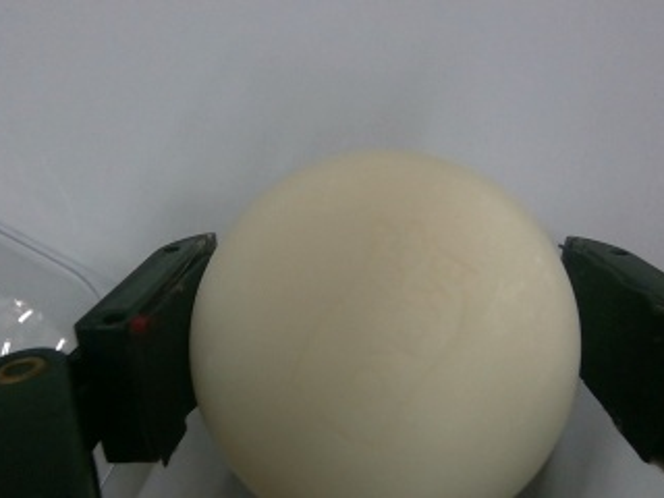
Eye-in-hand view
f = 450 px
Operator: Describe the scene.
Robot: A smooth, cream-colored ball sits between two dark gripper fingers. The background is a plain pale grey surface, and something clear and shiny is partly visible at the left.
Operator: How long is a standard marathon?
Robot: A standard marathon is about 42.2 kilometers long.
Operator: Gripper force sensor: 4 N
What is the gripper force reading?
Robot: The gripper force sensor reads 4 N.
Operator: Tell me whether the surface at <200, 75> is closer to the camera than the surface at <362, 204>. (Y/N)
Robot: N
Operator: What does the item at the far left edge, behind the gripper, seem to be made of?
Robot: It seems to be made of clear, shiny plastic.
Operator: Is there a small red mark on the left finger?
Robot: Yes, a small red mark.
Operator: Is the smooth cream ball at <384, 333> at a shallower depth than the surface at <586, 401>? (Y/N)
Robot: Y
